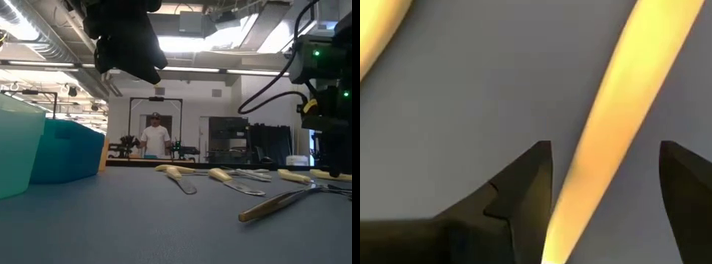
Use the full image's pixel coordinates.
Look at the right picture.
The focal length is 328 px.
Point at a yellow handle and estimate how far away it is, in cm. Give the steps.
Position in the image: (634, 94)
Opposite edges: (590, 109), (637, 131)
Apparent size = sqrt((637 - 590)^2 + (131 - 109)^2) = 52 px
Physical size: about 1.8 cm
Depth = focal length * physical size / apparent size = 328 * 1.8 / 52 = 11.4 cm
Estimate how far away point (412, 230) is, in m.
0.037
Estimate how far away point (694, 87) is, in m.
0.120
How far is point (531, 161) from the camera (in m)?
0.087
